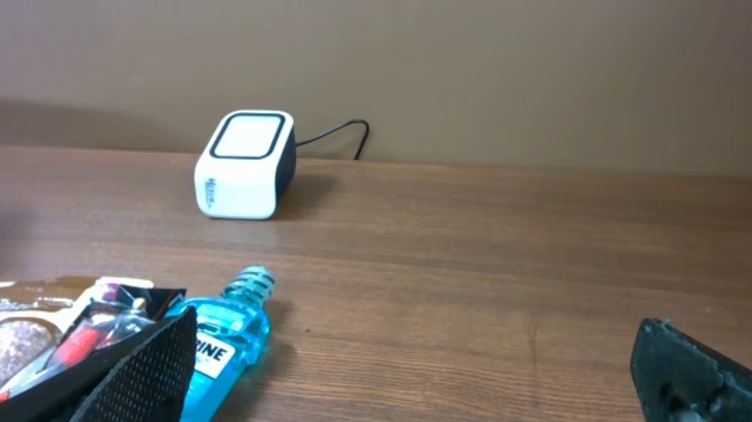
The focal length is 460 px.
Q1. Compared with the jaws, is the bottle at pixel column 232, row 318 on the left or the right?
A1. left

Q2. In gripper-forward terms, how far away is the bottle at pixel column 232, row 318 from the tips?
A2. Close to 163 mm.

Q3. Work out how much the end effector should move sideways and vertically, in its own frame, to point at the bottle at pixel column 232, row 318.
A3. Shift 123 mm left and 145 mm down.

